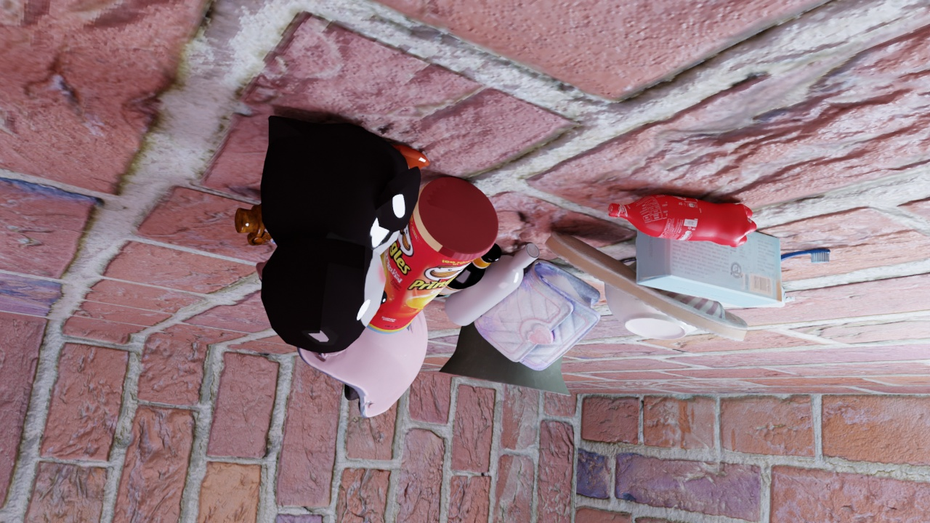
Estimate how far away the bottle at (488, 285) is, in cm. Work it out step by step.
Edge pixels: (448, 318), (539, 250)
Physical span ≈ 15.5 cm
Span in the image = √((539 - 448)² + (318 - 250)²) = 114 px
Focal length ≈ 670 px
Distance from the camera = focal length · physical span / span in the image = 670 · 15.5 / 114 = 91.1 cm
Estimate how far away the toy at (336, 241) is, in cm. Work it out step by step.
Edge pixels: (340, 123), (340, 351)
Physical span ≈ 19.1 cm
Span in the image = 351 - 123 = 228 px
Distance from the camera = focal length · physical span / span in the image = 670 · 19.1 / 228 = 56.1 cm
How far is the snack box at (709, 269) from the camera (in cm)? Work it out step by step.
Edge pixels: (635, 269), (781, 270)
Physical span ≈ 15.7 cm
Span in the image = √((781 - 635)² + (270 - 269)²) = 146 px
Distance from the camera = focal length · physical span / span in the image = 670 · 15.7 / 146 = 72.0 cm
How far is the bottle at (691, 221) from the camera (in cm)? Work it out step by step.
Edge pixels: (608, 209), (757, 227)
Physical span ≈ 14.5 cm
Span in the image = √((757 - 608)² + (227 - 209)²) = 150 px
Distance from the camera = focal length · physical span / span in the image = 670 · 14.5 / 150 = 64.8 cm
